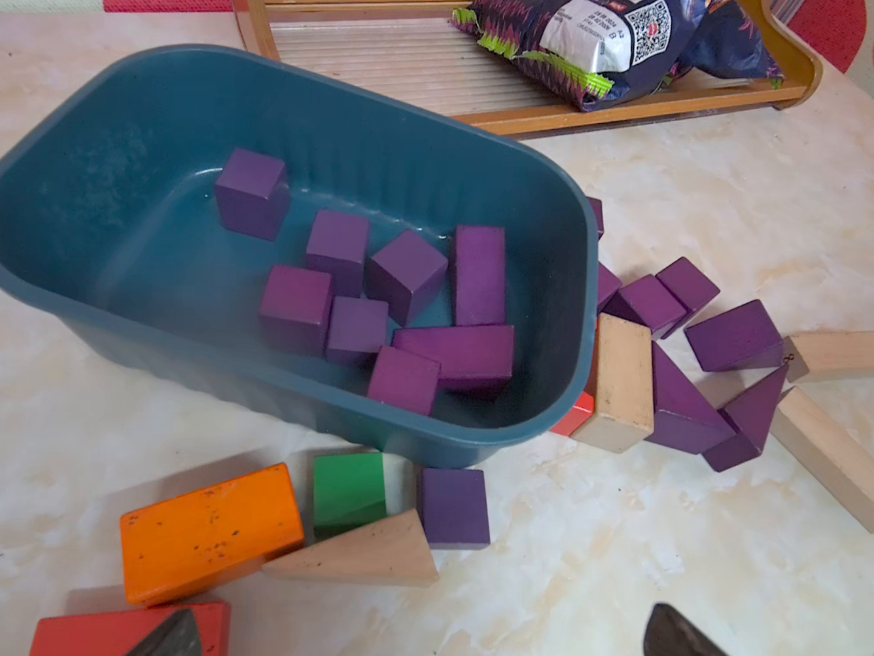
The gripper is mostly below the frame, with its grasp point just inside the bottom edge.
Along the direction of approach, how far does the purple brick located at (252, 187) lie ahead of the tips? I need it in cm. 19.0 cm along the approach axis.
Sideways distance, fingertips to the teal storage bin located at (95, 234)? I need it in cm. Around 16.0 cm to the left.
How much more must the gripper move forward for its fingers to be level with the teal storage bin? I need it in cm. 16.2 cm along the approach axis.
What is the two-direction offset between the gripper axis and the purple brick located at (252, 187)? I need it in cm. Shift 8.8 cm to the left and 6.6 cm up.
